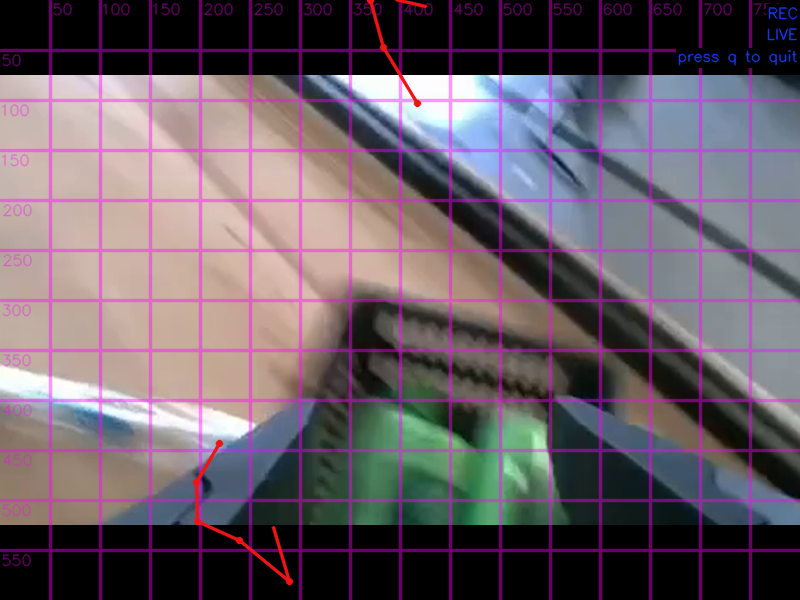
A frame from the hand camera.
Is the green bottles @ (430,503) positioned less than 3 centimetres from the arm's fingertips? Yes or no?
no

